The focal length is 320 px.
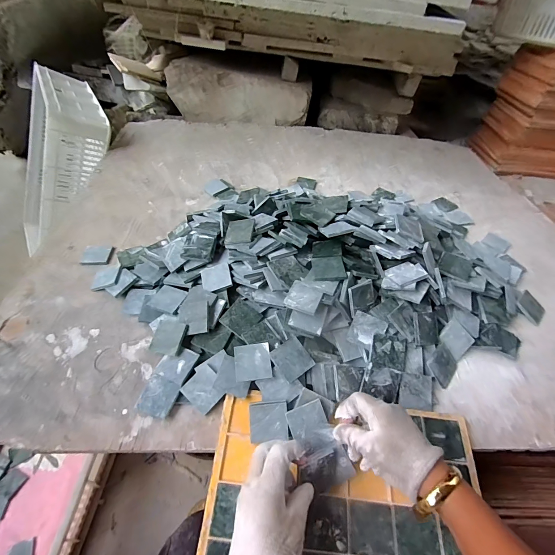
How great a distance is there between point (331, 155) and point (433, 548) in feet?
2.804

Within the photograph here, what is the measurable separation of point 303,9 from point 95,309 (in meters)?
0.715

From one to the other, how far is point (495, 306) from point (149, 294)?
0.590m

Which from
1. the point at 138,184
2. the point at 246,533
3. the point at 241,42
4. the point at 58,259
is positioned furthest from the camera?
the point at 241,42

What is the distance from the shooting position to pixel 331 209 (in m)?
0.573

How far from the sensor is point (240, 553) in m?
0.282

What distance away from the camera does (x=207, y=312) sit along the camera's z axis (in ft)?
1.586

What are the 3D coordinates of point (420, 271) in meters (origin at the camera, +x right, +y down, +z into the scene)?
(0.220, -0.009, 0.485)

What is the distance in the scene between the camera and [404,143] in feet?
3.333

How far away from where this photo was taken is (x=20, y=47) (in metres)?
0.914

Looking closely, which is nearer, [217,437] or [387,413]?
[387,413]

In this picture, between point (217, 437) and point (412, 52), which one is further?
point (412, 52)

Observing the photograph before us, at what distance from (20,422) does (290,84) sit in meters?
1.015

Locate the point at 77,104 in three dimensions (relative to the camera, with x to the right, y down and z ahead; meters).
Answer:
(-0.513, -0.443, 0.809)

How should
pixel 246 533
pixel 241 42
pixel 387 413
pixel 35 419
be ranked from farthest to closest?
pixel 241 42 → pixel 35 419 → pixel 387 413 → pixel 246 533

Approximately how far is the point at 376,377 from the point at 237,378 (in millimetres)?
194

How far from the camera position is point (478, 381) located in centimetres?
48.2

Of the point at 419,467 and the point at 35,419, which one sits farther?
the point at 35,419

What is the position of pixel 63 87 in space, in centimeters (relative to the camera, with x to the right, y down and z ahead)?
(-58.9, -52.4, 86.9)

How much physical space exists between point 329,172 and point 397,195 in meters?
0.190

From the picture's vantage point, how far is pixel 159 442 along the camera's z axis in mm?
411

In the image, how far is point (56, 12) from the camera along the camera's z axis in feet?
3.173

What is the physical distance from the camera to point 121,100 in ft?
3.481
